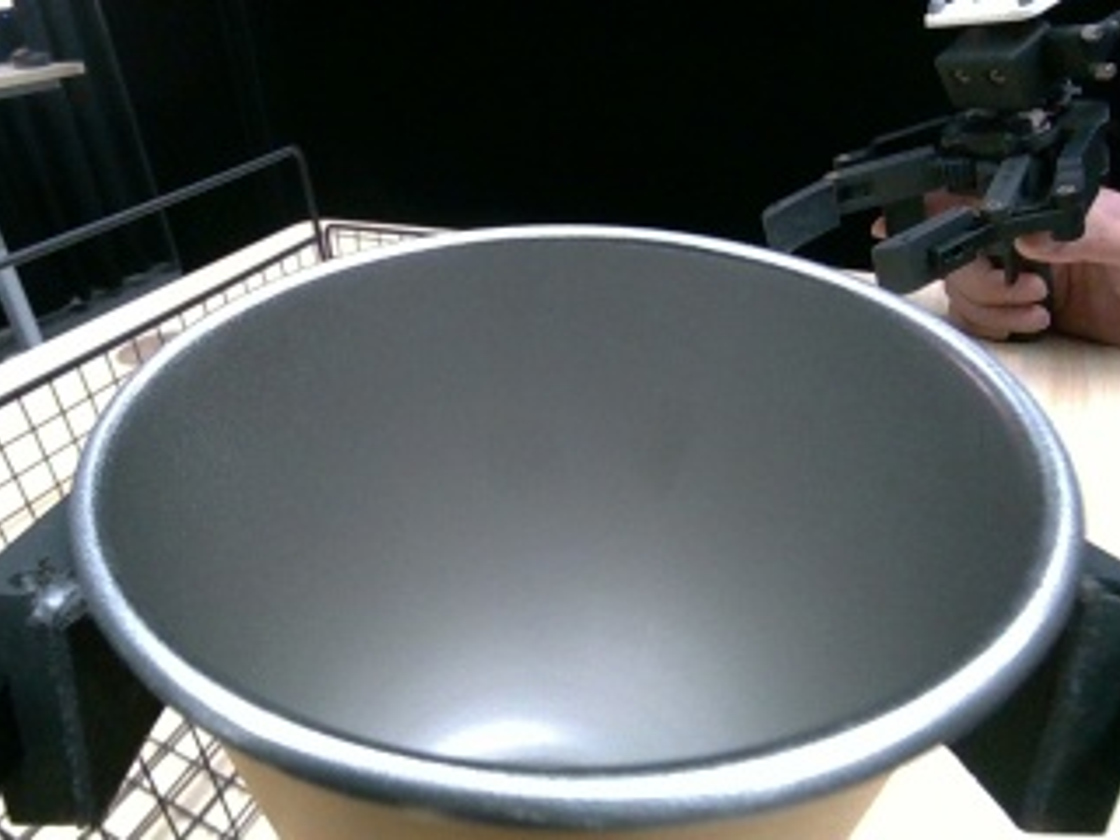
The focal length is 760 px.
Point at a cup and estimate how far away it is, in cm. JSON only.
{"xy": [568, 526], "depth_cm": 11.7}
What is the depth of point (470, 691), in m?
0.127
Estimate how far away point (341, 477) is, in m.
0.099
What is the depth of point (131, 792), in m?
0.209
